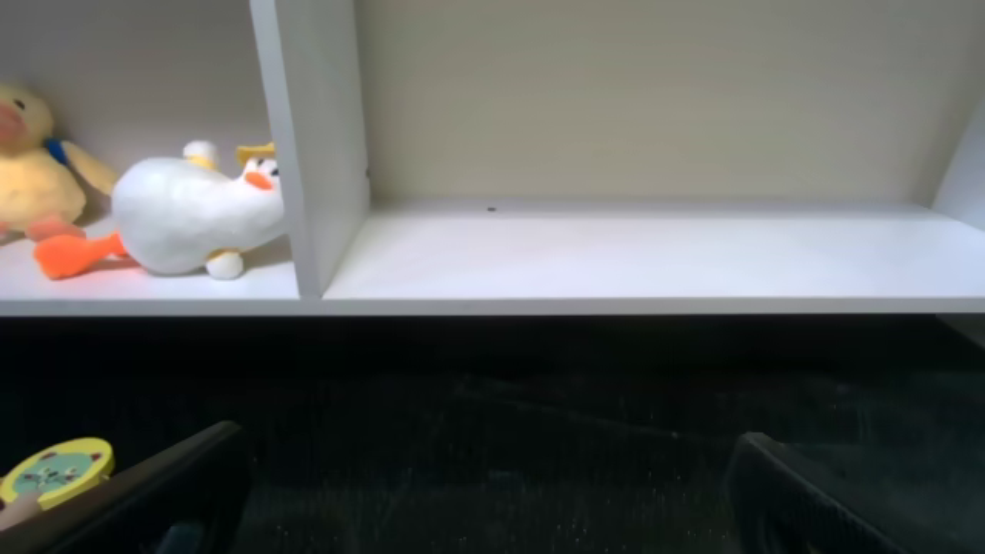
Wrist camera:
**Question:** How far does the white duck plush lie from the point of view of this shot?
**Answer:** 314mm

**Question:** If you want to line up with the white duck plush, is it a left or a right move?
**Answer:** Left

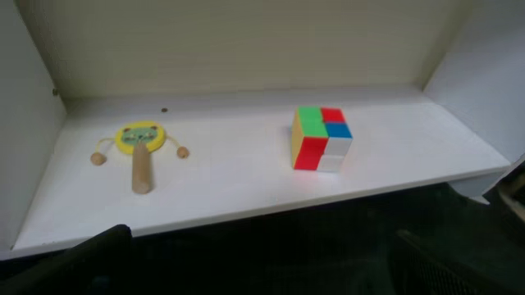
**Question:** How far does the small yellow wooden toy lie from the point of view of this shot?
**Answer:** 289mm

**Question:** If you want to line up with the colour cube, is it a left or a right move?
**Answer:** Right

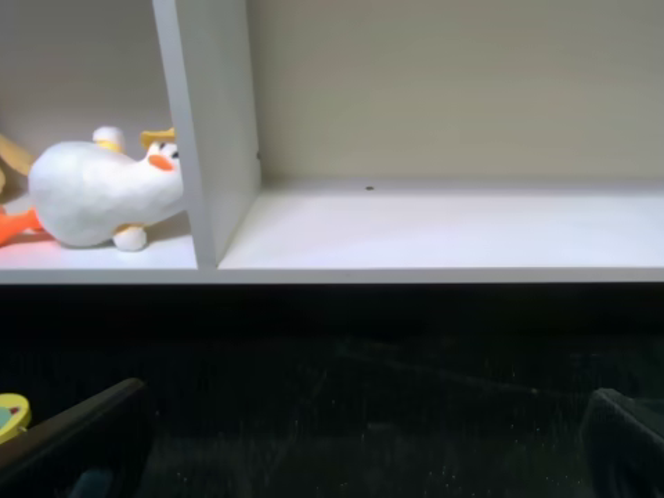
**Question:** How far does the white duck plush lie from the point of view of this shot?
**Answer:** 314mm

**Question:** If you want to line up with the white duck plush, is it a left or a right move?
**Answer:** Left

